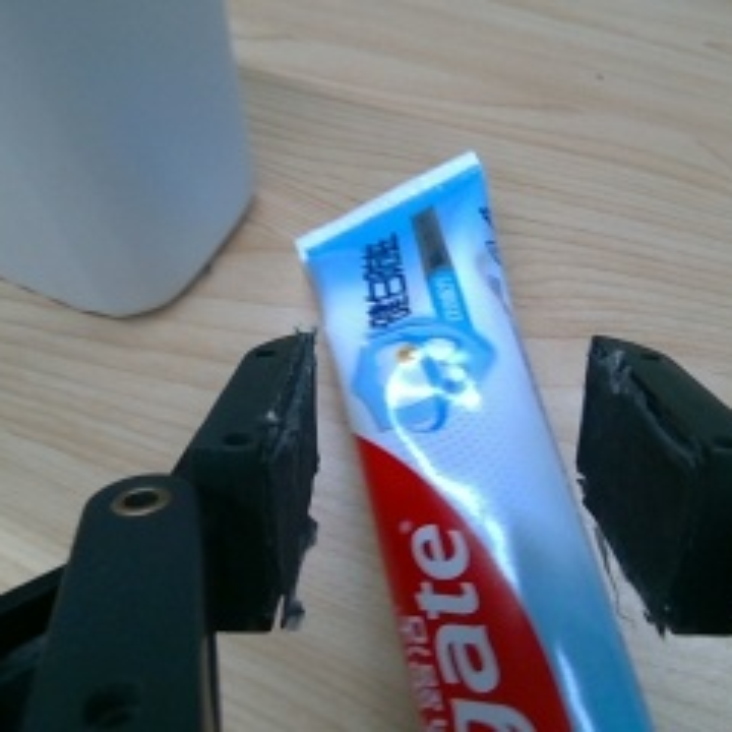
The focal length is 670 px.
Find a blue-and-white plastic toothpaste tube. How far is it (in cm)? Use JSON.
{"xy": [507, 620], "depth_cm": 11.5}
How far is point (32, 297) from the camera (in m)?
0.189
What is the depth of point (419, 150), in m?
0.224
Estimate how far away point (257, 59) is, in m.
0.249
